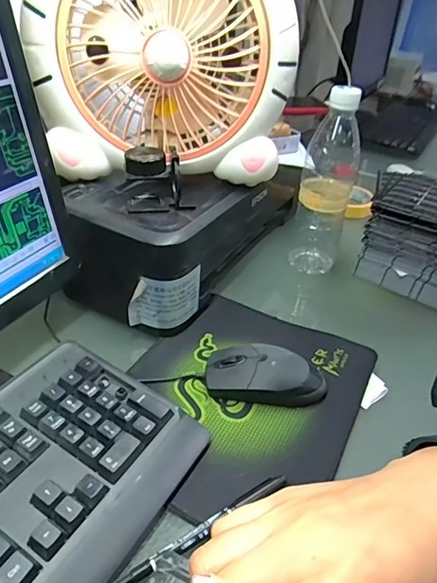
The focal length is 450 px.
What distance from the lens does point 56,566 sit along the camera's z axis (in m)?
0.278

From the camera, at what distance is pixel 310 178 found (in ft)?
1.776

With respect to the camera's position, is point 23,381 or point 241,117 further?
point 241,117

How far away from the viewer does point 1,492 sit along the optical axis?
0.993ft

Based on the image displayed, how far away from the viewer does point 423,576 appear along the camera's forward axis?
16.9 cm

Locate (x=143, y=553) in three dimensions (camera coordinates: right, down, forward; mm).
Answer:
(-51, 180, 310)

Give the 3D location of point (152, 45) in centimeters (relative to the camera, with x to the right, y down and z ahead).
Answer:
(-5.9, -21.9, 40.2)

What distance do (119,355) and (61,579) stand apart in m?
0.257

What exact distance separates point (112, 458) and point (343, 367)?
9.68 inches

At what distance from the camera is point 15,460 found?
0.317m

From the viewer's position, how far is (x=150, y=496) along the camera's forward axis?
12.91 inches

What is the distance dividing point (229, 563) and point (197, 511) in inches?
6.40

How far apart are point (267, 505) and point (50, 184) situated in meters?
0.321

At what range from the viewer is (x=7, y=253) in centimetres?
37.7

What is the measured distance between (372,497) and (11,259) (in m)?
0.327

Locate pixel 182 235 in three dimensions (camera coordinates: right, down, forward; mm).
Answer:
(-34, -53, 430)

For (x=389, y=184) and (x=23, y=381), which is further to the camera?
(x=389, y=184)

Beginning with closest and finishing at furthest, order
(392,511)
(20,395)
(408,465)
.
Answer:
(392,511), (408,465), (20,395)

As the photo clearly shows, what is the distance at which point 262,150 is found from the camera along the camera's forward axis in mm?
485

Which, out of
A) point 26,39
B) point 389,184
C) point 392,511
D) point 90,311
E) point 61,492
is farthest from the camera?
point 389,184

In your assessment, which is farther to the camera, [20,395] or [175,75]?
[175,75]

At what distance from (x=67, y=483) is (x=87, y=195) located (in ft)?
0.904

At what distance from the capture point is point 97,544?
29.4cm
